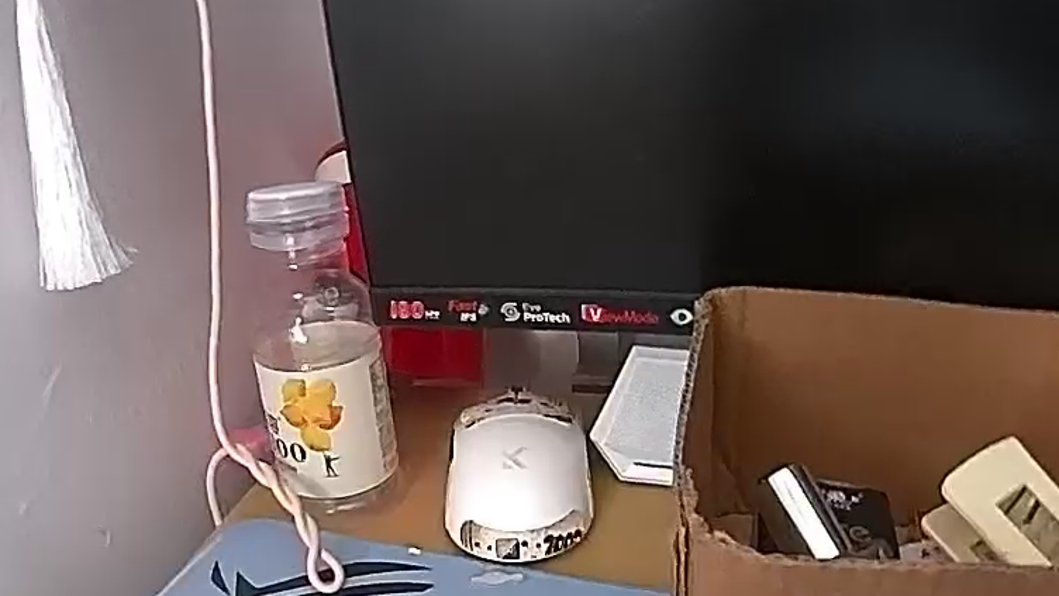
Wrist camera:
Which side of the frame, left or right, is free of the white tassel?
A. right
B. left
A
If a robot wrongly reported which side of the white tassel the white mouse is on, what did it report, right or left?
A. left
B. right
A
